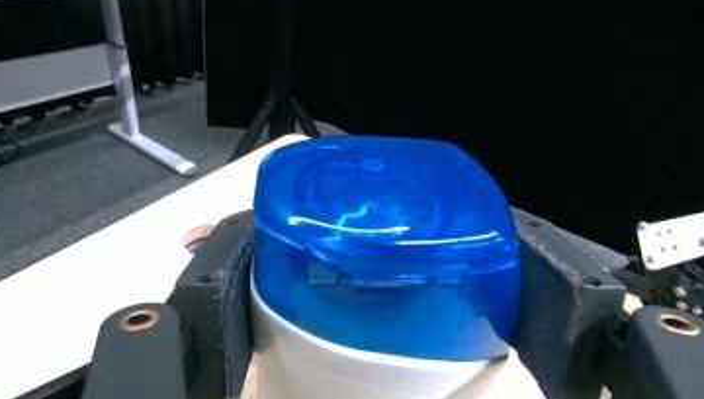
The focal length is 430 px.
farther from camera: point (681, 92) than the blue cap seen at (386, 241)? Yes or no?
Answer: Yes.
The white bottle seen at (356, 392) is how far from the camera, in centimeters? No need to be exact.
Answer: Its depth is about 8 cm.
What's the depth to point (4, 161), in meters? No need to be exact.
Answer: Close to 1.50 m.
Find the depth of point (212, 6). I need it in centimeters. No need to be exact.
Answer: I'd say 144 cm.
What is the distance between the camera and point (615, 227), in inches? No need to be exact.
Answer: About 37 in from the camera.
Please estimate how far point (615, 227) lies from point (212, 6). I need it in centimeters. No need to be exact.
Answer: About 137 cm.
